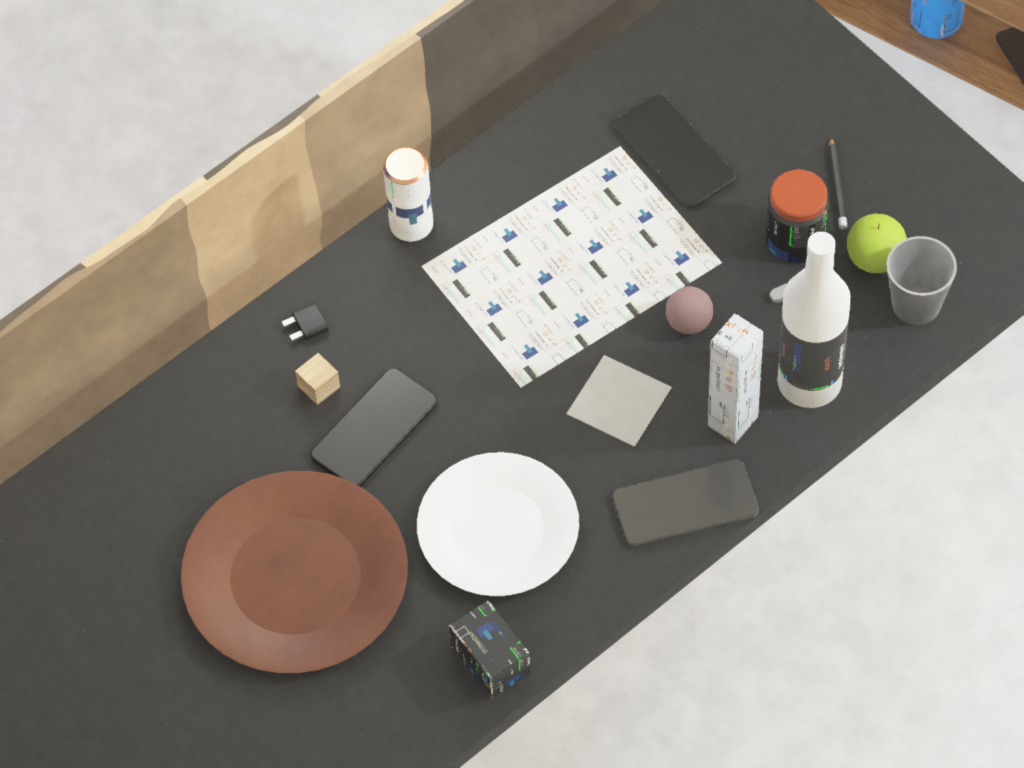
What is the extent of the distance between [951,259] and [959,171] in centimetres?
20.0

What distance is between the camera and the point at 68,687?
12.745 feet

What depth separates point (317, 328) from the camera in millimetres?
4098

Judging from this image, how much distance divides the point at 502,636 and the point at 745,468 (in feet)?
1.217

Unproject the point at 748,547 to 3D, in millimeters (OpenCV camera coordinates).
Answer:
(338, 233, 4890)

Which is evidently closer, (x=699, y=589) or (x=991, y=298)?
(x=991, y=298)

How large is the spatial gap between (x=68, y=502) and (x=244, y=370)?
0.871 feet

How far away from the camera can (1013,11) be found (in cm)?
510.7

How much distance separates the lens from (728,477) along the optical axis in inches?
156.87

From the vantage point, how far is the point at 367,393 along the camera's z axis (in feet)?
13.310

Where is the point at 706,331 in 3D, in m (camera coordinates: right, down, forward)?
(0.233, -0.063, 4.095)

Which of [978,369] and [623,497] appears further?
[978,369]

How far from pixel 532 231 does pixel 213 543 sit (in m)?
0.566

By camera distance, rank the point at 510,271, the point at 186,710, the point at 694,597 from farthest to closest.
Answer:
1. the point at 694,597
2. the point at 510,271
3. the point at 186,710

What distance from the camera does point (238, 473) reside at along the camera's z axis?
401.7cm

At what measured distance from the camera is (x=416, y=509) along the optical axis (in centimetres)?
398.6

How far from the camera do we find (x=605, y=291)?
4.127 metres

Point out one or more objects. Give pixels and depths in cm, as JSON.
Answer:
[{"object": "plug", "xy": [307, 322], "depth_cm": 410.1}]
